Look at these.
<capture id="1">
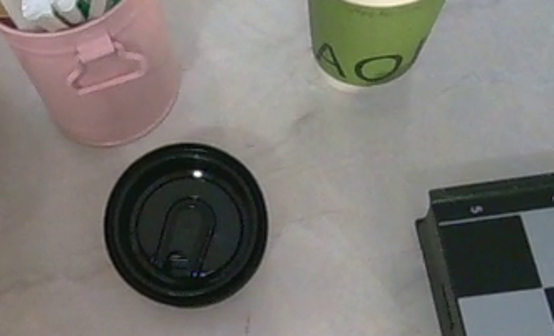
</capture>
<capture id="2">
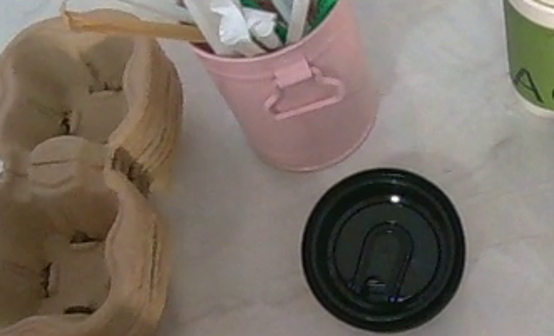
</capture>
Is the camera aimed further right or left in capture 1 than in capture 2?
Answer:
right
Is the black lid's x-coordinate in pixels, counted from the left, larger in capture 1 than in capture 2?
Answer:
no
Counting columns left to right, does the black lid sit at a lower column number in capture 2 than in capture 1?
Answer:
no
